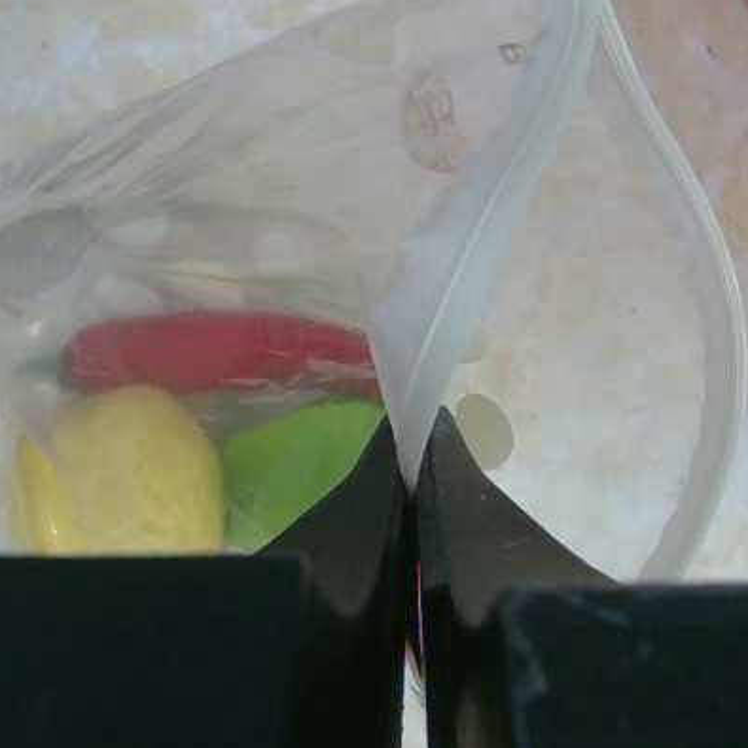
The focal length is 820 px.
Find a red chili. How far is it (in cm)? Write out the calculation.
Position in the image: (184, 351)
Edges: (220, 388), (222, 311)
Size in pixels = √((222 - 220)² + (388 - 311)²) = 77 px
Real size ≈ 2.9 cm
Depth = focal length · real size / size in pixels = 820 · 2.9 / 77 = 30.9 cm
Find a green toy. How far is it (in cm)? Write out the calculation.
Position in the image: (290, 459)
Edges: (229, 508), (357, 401)
Size in pixels = √((357 - 229)² + (508 - 401)²) = 167 px
Real size ≈ 6.2 cm
Depth = focal length · real size / size in pixels = 820 · 6.2 / 167 = 30.4 cm
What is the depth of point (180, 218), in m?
0.304
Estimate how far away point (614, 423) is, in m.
0.395
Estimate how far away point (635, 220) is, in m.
0.414
